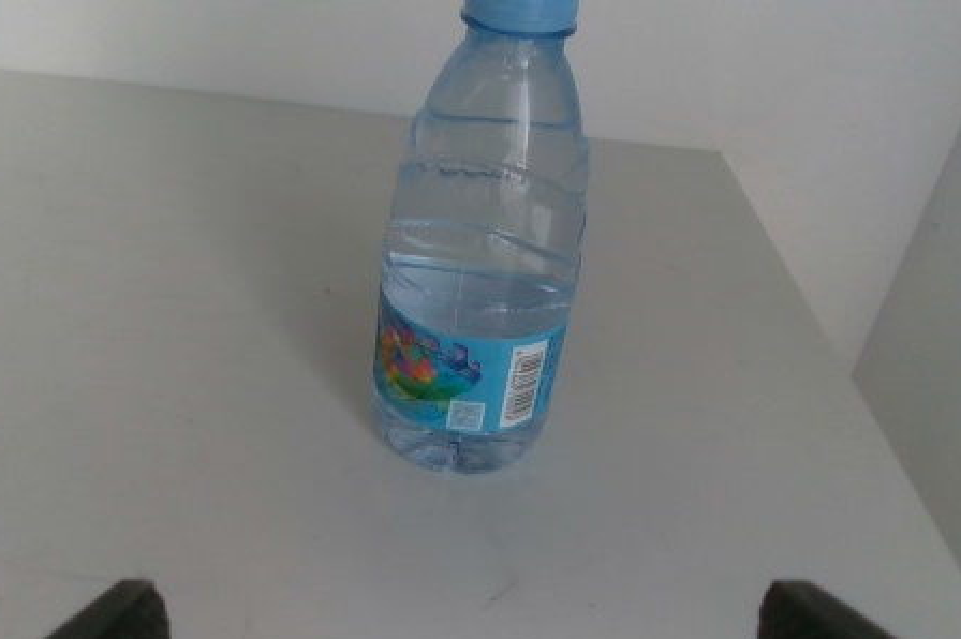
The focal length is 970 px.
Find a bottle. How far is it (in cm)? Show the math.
Position in the image: (485, 226)
Opposite edges: (388, 223), (580, 242)
Size in the image = sqrt((580 - 388)^2 + (242 - 223)^2) = 193 px
Physical size ≈ 6.0 cm
Distance from the camera = focal length * physical size / size in the image = 970 * 6.0 / 193 = 30.2 cm
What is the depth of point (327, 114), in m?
0.601
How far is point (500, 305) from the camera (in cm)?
30.2
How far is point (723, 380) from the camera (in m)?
0.410
